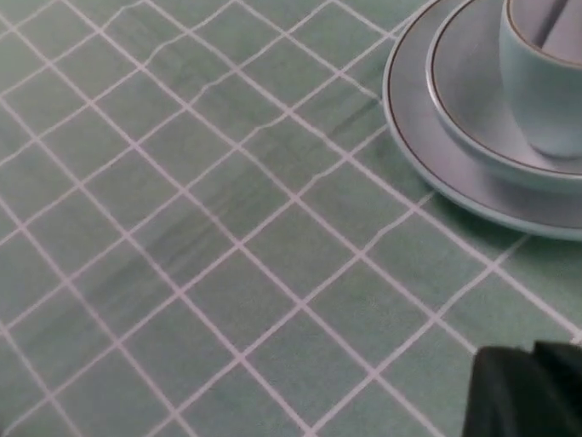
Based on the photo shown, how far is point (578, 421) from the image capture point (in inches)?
3.66

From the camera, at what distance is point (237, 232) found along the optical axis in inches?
15.72

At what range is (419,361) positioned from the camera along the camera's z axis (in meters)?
0.35

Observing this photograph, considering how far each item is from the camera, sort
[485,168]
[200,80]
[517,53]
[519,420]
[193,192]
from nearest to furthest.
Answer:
[519,420] → [517,53] → [485,168] → [193,192] → [200,80]

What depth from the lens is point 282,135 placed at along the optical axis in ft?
1.41

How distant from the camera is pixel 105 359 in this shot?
1.212ft

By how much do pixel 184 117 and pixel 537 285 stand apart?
21.3 centimetres

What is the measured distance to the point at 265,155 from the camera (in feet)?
1.39

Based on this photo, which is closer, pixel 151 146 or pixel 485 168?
pixel 485 168

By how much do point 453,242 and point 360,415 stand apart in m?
0.10

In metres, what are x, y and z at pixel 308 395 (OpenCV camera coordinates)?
(0.008, 0.080, 0.350)

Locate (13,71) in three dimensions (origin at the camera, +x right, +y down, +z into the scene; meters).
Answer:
(-0.177, -0.094, 0.481)

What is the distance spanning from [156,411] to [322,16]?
0.851 ft

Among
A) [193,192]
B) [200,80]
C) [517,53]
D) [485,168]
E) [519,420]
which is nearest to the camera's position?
[519,420]

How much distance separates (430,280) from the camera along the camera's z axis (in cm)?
37.3

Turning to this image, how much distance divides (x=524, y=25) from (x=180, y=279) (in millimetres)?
201

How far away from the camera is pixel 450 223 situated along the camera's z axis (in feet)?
1.27

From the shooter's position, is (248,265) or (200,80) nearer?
(248,265)

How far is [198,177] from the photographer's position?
42.1 cm

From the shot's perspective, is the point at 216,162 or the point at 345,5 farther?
the point at 345,5

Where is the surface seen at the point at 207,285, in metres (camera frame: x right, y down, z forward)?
(-0.042, 0.034, 0.385)

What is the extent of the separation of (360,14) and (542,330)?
0.22 metres

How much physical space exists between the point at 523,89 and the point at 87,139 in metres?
0.24
